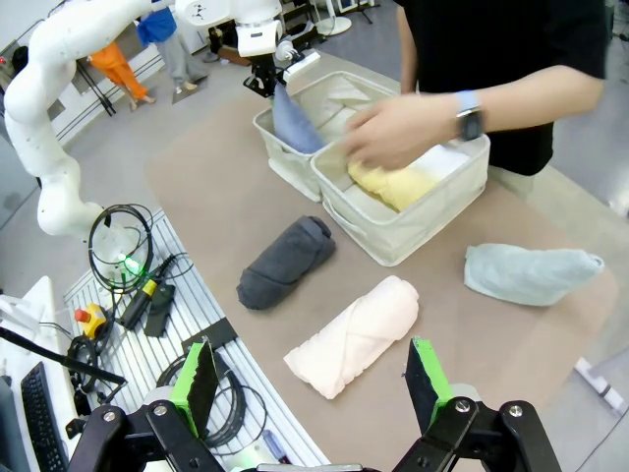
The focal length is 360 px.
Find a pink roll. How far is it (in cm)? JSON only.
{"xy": [335, 356], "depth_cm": 50.7}
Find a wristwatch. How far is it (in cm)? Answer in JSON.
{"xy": [470, 115], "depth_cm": 41.0}
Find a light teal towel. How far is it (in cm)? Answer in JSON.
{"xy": [507, 272], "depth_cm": 49.8}
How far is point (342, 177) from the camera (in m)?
0.735
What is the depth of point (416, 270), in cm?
62.8
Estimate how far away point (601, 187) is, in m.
1.538
